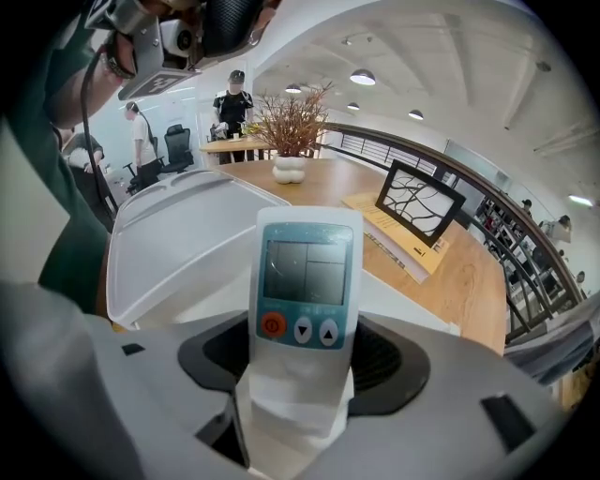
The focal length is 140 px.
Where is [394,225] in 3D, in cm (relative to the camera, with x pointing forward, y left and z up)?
(25.2, -18.3, 3.2)

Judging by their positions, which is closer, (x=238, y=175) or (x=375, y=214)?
(x=375, y=214)

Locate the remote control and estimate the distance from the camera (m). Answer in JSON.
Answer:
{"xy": [306, 281], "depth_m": 0.082}

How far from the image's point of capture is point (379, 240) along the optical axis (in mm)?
251

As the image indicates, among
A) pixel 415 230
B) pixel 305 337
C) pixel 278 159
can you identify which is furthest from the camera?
pixel 278 159

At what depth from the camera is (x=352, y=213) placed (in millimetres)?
84

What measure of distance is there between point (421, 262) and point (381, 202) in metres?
0.161

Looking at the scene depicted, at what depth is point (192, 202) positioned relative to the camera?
0.157 m

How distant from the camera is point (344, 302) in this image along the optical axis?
0.252ft

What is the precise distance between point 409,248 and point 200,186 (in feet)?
1.152

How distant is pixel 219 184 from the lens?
0.194 meters

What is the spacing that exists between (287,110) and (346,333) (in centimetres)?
42.6

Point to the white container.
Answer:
[178,233]

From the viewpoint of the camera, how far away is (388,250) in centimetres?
23.7

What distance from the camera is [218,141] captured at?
1.257 metres

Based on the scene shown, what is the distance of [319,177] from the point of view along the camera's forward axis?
486 millimetres

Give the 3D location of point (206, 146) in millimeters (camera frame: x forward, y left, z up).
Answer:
(1023, 892, 884)

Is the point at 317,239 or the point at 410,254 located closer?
the point at 317,239

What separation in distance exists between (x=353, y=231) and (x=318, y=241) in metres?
0.023
